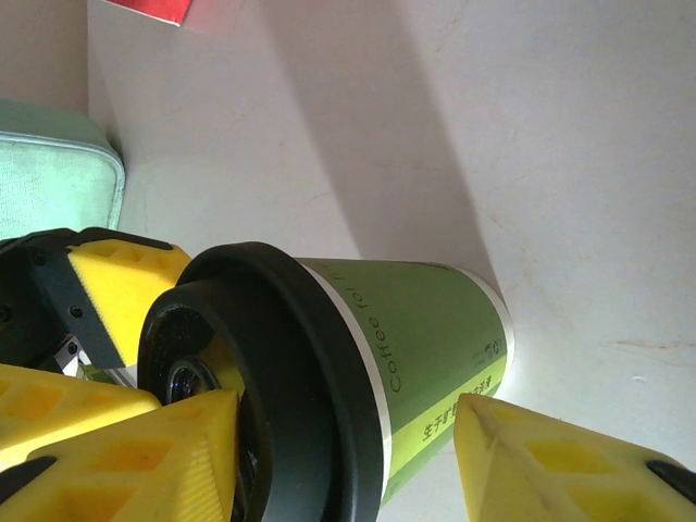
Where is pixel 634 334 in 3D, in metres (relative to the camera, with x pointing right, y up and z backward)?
(0.096, -0.024, -0.141)

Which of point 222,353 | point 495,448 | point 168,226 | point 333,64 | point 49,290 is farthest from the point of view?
point 168,226

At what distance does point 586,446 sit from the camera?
70 mm

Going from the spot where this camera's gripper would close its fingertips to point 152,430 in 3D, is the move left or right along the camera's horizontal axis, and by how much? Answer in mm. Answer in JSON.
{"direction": "left", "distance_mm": 35}

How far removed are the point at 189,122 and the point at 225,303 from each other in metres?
0.311

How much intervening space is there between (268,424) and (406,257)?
0.455ft

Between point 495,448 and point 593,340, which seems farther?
point 593,340

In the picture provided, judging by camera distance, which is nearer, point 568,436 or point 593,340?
point 568,436

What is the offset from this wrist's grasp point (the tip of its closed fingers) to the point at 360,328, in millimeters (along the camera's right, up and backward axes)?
(2, 18, -2)

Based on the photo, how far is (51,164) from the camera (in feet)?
1.326

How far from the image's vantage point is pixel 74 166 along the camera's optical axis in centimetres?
41.8

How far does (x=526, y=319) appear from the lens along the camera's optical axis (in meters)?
0.166

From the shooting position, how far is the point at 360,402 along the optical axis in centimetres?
8.5

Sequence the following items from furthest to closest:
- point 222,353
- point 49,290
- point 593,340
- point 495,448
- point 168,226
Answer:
point 168,226
point 49,290
point 593,340
point 222,353
point 495,448

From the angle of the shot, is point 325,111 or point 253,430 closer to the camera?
point 253,430

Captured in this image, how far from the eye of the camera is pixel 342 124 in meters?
0.231

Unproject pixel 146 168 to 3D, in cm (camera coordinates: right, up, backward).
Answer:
(-20.1, 9.3, -42.7)

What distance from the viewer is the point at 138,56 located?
1.387 ft

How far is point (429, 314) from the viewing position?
120 mm

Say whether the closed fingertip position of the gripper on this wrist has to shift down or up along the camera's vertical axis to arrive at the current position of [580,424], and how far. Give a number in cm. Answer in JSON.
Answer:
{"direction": "down", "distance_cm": 2.6}

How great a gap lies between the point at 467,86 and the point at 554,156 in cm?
4.9

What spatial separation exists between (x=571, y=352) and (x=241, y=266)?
0.407 ft

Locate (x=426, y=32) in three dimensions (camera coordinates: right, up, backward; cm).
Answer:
(3.6, 10.2, -19.0)

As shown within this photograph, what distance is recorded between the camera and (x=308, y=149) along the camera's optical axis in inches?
9.89

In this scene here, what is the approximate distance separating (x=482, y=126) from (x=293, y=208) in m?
0.129

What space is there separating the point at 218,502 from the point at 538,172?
148 mm

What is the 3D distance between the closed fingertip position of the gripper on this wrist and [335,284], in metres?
0.030
